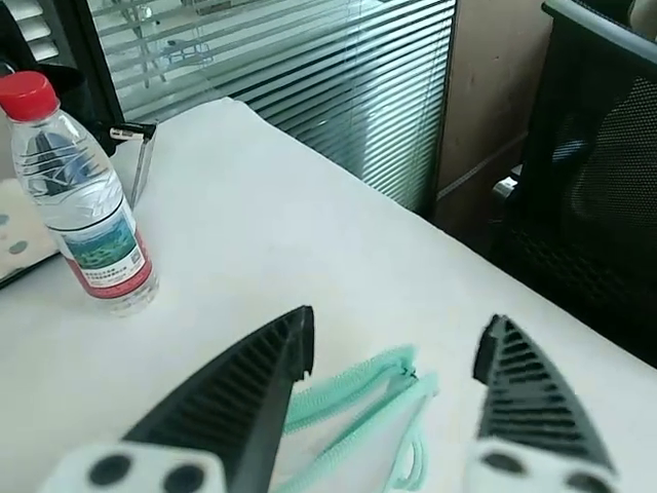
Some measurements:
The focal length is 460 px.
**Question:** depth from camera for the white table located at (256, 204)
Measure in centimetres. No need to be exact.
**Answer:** 55 cm

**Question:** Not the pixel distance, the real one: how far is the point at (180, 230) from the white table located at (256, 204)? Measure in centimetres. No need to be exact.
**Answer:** 9 cm

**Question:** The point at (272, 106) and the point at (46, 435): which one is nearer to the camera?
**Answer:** the point at (46, 435)

